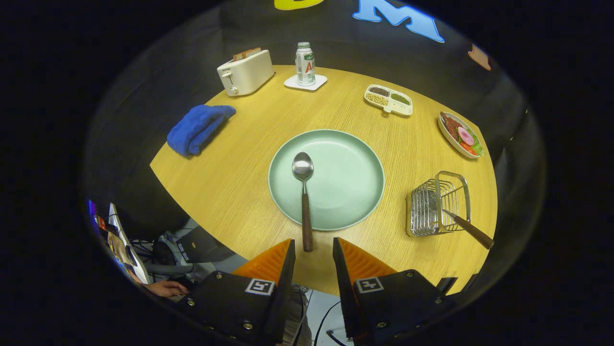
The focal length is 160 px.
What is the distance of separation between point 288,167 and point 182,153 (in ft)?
0.994

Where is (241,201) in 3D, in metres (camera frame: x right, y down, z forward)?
(-0.134, 0.048, 0.279)

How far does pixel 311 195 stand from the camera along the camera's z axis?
0.903 ft

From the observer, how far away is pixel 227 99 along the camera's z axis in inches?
18.34

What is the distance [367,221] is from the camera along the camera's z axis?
250mm

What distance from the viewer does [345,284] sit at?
75mm

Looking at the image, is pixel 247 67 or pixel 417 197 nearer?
pixel 417 197

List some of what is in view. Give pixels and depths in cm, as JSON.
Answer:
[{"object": "spoon", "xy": [304, 192], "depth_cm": 26.2}, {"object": "plate", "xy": [355, 158], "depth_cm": 30.2}]

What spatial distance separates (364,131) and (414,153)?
0.135 meters

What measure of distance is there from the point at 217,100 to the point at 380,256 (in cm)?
76.2

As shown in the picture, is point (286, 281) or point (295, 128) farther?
point (295, 128)

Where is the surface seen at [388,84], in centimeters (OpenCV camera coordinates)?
(31.8, -44.7, 47.3)

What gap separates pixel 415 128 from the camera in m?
0.349

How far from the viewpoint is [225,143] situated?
35.2 cm

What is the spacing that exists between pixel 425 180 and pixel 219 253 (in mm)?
1008

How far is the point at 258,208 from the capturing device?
0.889ft

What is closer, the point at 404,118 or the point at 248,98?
the point at 404,118

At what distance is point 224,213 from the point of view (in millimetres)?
268
